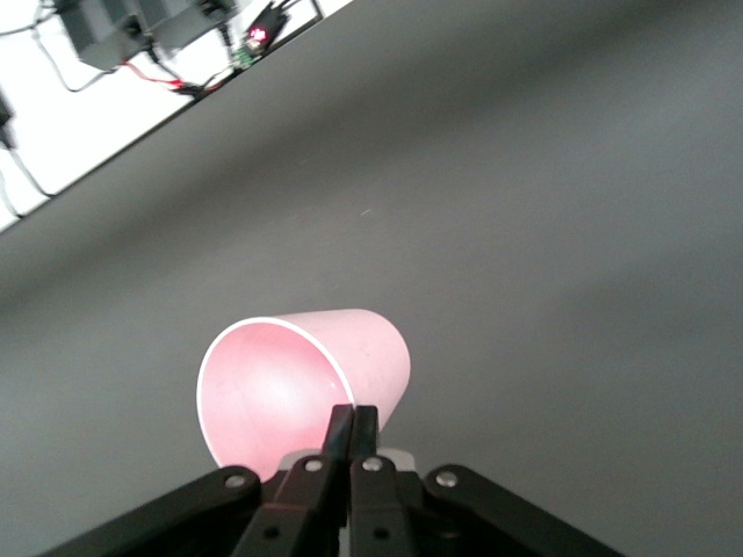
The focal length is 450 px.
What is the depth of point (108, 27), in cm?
60.0
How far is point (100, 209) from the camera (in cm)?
68.9
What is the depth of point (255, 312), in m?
0.63
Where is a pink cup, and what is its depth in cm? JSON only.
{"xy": [274, 374], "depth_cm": 21.6}
